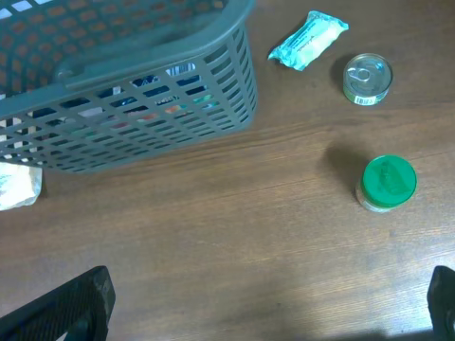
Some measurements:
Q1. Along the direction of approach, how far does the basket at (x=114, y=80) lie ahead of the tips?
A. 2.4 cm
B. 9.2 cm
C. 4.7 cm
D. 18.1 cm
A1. D. 18.1 cm

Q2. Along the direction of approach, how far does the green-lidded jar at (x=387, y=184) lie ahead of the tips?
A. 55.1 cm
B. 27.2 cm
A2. B. 27.2 cm

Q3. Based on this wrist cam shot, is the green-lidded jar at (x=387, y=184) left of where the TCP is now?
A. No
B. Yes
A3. A. No

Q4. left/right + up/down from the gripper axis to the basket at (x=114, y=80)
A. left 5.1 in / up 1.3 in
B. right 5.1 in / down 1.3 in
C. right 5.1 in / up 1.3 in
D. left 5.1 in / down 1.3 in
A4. A. left 5.1 in / up 1.3 in

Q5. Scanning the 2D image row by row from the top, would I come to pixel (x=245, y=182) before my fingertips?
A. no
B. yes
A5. B. yes

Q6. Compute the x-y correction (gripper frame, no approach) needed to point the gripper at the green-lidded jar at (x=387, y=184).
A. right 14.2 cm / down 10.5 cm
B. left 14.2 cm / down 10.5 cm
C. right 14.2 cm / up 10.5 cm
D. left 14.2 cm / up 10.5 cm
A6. A. right 14.2 cm / down 10.5 cm

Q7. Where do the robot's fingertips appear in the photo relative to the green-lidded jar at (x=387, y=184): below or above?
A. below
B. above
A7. A. below

